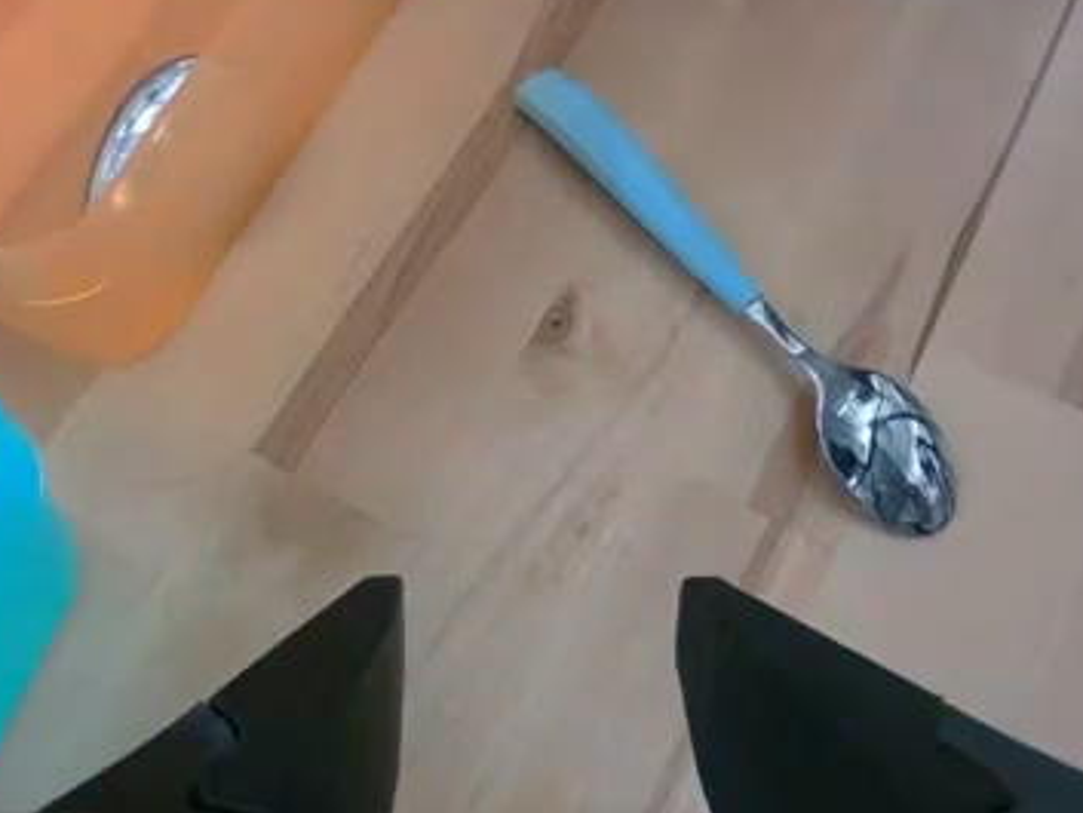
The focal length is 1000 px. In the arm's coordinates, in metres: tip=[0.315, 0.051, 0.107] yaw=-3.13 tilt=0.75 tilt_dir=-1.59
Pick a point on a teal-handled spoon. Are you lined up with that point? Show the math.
Teal-handled spoon: pixel (753, 299)
Spot straight below the gripper: (489, 743)
Gap right in the image ~ 0.068 m
Gap up in the image ~ 0.107 m
Image right, in the arm's axes = (cos(yaw), sin(yaw)) = (cos(-3.13), sin(-3.13)) = (-1.000, -0.012)
Image up, in the arm's axes = (-sin(yaw), cos(yaw)) = (0.012, -1.000)
Move = gap right * image right + gap up * image up = 0.068 * (-1.000, -0.012) + 0.107 * (0.012, -1.000) = (-0.067, -0.108) m
Target = tip + move = (0.315, 0.051) + (-0.067, -0.108) = (0.248, -0.057) m
Length of the move = sqrt((-0.067)**2 + (-0.108)**2) = 0.127 m
Lined up (within 0.02 m)? 0.127 >= 0.02, so no
